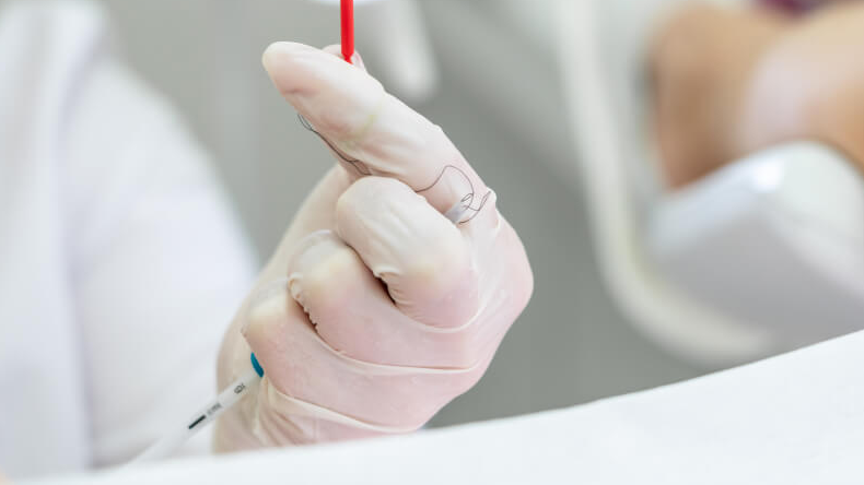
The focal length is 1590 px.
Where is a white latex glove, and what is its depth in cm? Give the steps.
Location: (370, 272)
Opposite edges: (343, 436), (399, 102)
Apparent size = √((399 - 343)² + (436 - 102)²) = 339 px
True size ≈ 9.5 cm
Depth = focal length · true size / apparent size = 1590 · 9.5 / 339 = 44.6 cm
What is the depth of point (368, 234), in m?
0.429
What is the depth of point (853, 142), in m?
0.678
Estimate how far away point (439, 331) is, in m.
0.450
